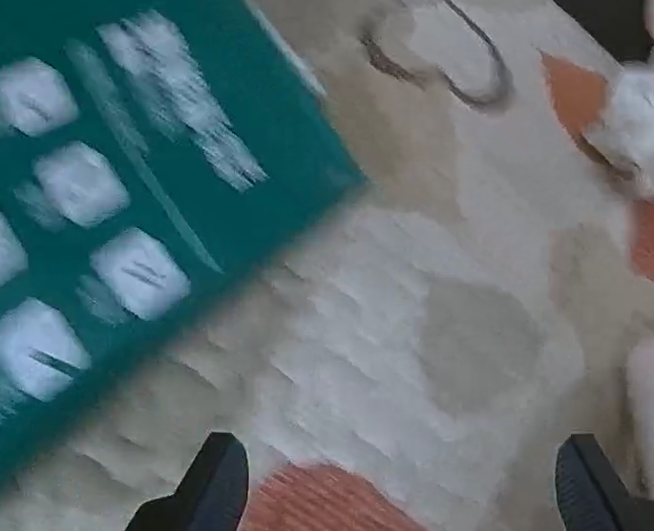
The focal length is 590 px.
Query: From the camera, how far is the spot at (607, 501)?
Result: 8.3 centimetres
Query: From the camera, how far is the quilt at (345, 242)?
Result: 25.4 centimetres
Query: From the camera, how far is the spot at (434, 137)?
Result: 30.9 centimetres
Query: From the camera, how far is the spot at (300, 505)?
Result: 19.3 centimetres
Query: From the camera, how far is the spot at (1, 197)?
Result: 15.1 centimetres
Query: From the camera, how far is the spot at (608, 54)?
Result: 45.4 centimetres
